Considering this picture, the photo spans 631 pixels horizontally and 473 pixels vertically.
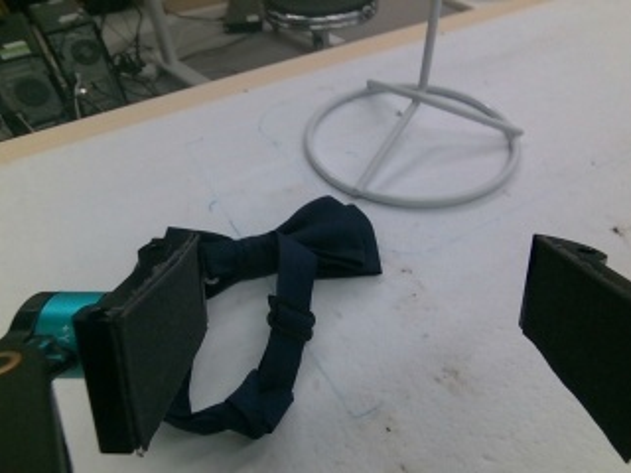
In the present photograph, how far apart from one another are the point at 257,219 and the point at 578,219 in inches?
6.92

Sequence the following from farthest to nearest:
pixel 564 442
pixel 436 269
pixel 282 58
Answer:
pixel 282 58 → pixel 436 269 → pixel 564 442

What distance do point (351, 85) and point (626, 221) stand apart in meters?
0.21

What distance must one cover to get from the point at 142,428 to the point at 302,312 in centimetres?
10.7

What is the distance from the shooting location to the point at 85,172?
28.0cm

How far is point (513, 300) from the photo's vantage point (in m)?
0.20

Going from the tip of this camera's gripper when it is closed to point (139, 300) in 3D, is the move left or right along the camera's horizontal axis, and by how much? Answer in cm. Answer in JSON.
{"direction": "left", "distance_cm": 4.1}

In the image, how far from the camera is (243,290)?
0.21 m

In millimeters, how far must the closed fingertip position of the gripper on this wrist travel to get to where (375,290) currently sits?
94

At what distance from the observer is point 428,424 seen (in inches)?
6.32

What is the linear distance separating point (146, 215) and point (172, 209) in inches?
0.58

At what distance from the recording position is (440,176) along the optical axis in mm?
260

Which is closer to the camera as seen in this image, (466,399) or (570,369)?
(570,369)

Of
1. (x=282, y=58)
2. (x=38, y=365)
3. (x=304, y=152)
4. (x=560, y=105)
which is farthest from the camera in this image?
(x=282, y=58)

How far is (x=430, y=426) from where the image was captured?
0.16m

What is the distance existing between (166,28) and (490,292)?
1.76 meters

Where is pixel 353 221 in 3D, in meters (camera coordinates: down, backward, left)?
(-0.007, -0.216, -0.019)

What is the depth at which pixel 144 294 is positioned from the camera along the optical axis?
75 mm

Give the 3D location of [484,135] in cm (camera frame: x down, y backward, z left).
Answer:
(-6.9, -28.7, -11.4)

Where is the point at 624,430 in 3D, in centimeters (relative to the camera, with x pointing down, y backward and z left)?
(3.0, -6.5, -4.8)

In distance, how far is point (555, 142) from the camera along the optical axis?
0.905ft

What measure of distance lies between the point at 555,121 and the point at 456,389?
218 millimetres

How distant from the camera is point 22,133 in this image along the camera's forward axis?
47.91 inches

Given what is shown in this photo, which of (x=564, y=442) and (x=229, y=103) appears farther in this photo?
(x=229, y=103)

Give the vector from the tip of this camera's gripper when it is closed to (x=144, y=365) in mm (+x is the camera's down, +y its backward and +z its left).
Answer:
(15, 39, 41)

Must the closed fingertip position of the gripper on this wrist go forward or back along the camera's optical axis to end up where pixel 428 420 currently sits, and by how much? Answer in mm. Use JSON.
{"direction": "forward", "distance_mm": 48}

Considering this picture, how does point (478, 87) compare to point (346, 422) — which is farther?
point (478, 87)
